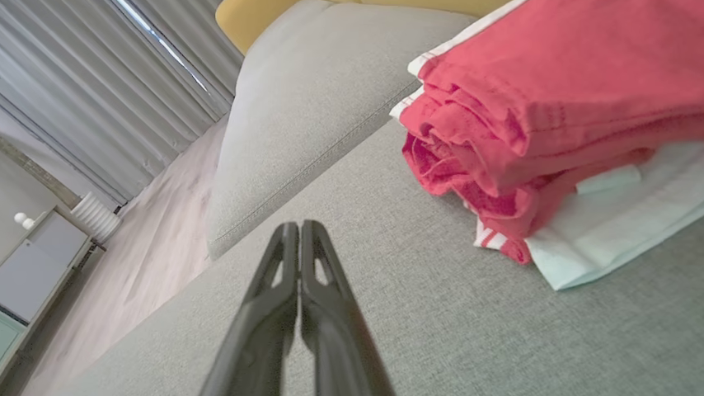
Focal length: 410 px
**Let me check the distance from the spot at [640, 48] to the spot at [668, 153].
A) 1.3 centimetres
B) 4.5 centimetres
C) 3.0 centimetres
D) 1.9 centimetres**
B

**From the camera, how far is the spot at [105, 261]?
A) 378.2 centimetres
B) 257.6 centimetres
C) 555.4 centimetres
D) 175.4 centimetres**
B

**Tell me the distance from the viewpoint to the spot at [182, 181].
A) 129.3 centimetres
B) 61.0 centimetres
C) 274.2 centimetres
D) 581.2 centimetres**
C

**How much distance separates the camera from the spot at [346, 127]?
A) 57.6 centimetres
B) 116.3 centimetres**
A

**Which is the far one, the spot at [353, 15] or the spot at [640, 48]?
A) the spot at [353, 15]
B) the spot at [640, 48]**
A

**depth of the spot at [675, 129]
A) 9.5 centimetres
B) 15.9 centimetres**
B

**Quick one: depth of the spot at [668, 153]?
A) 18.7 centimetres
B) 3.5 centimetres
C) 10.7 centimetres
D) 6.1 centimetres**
A

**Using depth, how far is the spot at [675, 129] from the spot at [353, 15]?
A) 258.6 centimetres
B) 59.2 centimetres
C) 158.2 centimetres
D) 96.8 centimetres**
D

